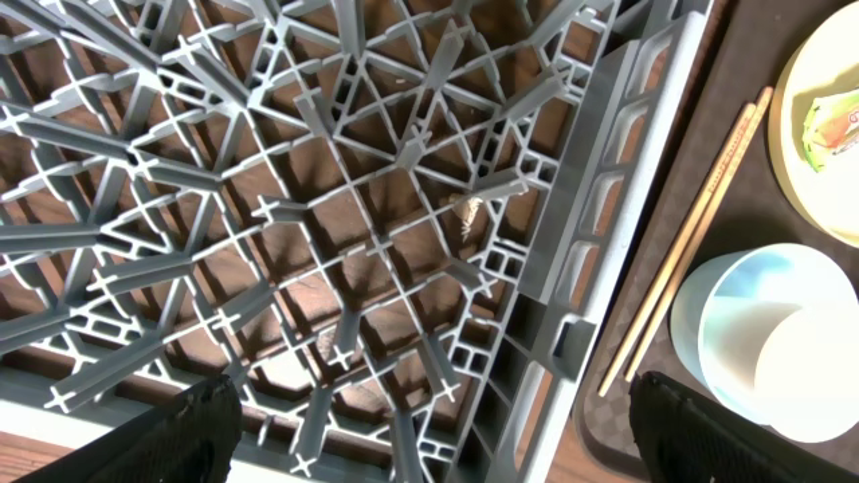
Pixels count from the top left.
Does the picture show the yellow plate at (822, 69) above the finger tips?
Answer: yes
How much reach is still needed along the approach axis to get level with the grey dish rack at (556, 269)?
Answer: 15 centimeters
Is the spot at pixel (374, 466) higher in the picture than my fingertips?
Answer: no
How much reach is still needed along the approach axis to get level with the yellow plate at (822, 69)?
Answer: 27 centimeters
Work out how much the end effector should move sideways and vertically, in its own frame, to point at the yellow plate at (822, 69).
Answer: right by 28 centimeters, then up by 5 centimeters
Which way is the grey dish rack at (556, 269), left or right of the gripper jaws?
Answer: right
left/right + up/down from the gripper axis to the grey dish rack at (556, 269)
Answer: right by 7 centimeters, then down by 5 centimeters
